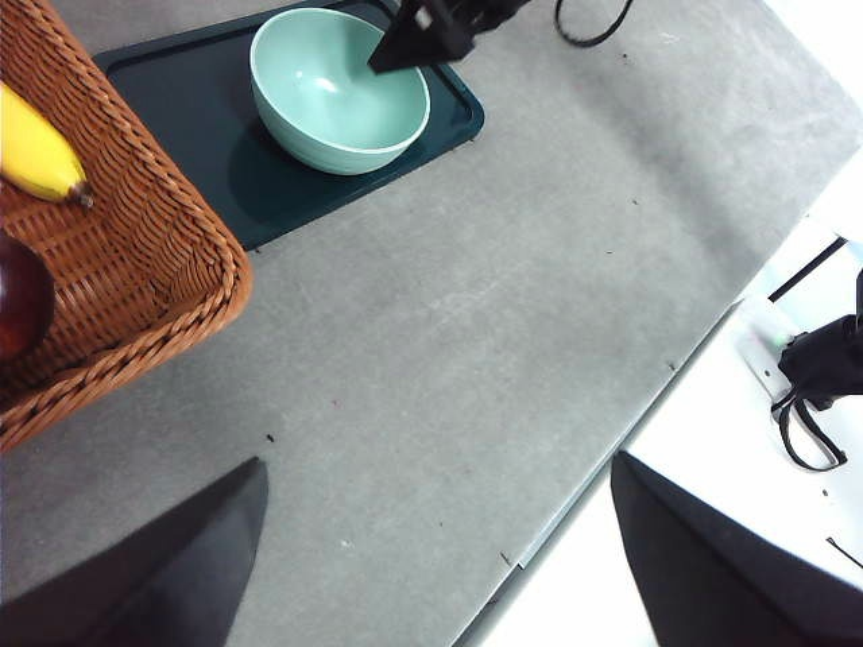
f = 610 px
- fingertips to the banana at <39, 151>: 0.207 m left; 0.044 m up; 0.221 m forward
- depth to the basket at <150, 243>: 0.340 m
- the basket at <150, 243> horizontal side vs hand: Left
- sideways alignment to the plum at <20, 298>: 0.190 m left
